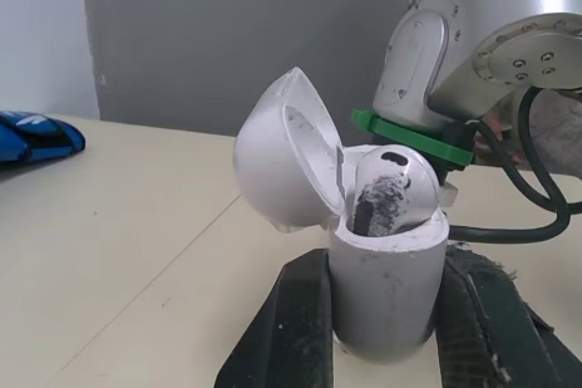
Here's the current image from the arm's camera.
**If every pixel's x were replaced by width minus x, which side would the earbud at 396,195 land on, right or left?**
Left

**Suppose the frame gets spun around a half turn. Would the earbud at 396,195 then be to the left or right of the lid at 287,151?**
Left

